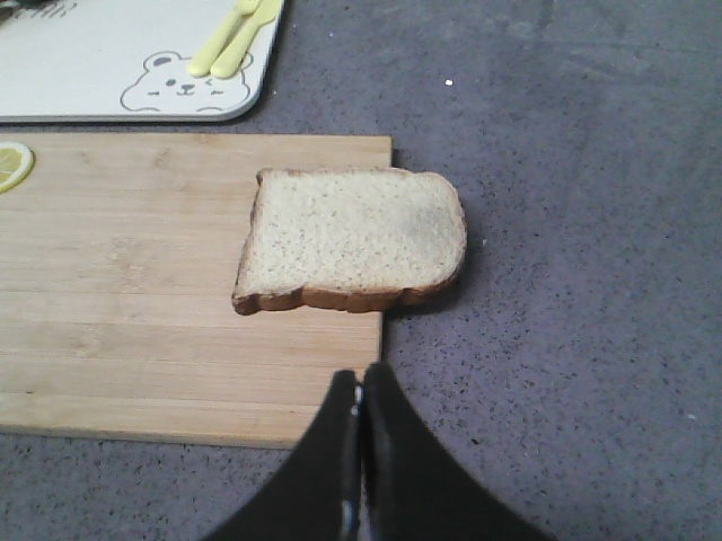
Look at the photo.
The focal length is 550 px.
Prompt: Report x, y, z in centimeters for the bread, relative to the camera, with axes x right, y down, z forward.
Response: [-0.4, -1.1, 34.3]

